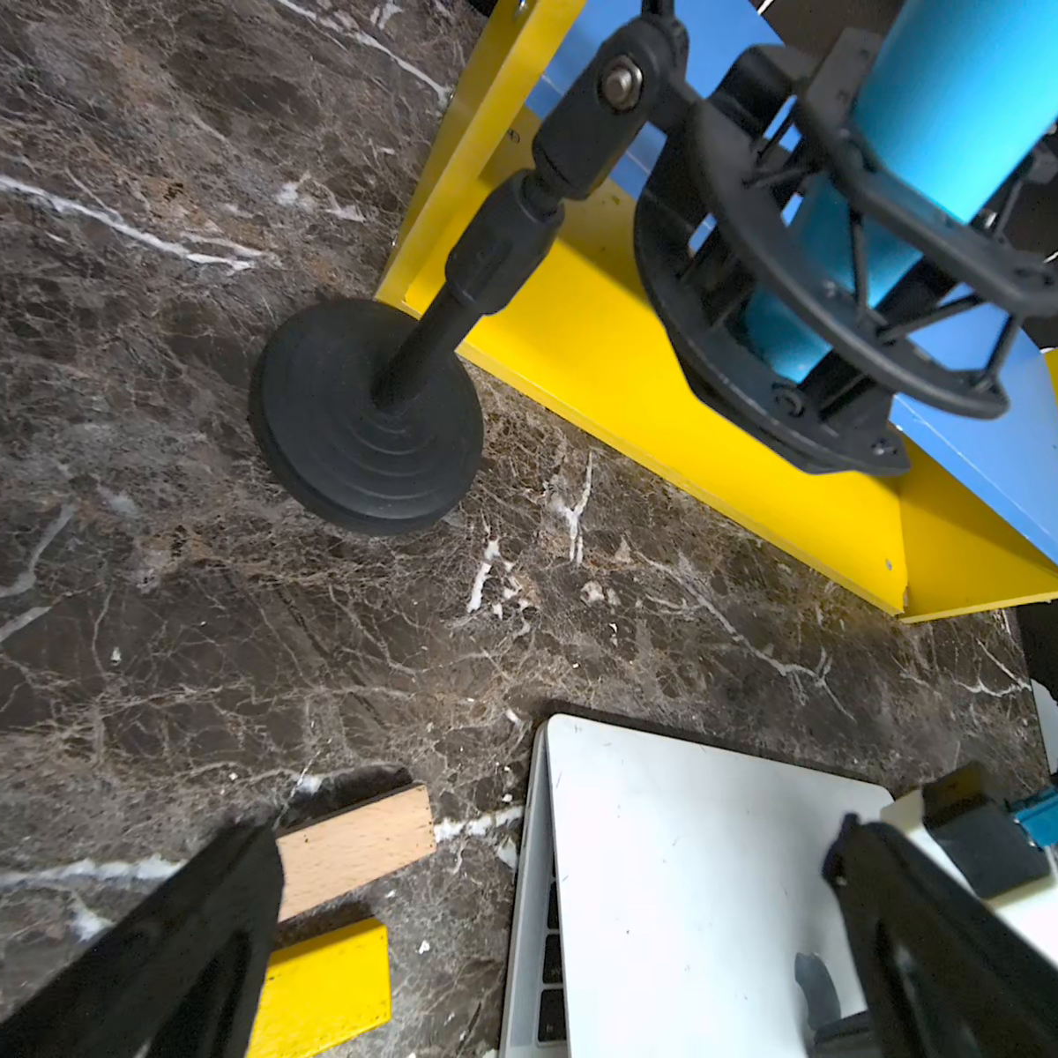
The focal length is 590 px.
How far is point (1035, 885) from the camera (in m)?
0.200
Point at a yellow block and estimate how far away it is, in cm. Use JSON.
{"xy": [327, 979], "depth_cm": 20.3}
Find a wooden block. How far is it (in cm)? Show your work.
Position in the image: (356, 846)
Edges: (335, 816), (364, 883)
Apparent span = √((364 − 335)² + (883 − 816)²) = 73 px
Physical span ≈ 2.5 cm
Depth = focal length × physical span ÷ apparent span = 590 × 2.5 ÷ 73 = 20.2 cm
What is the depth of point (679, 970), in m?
0.259
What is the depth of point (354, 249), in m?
0.309
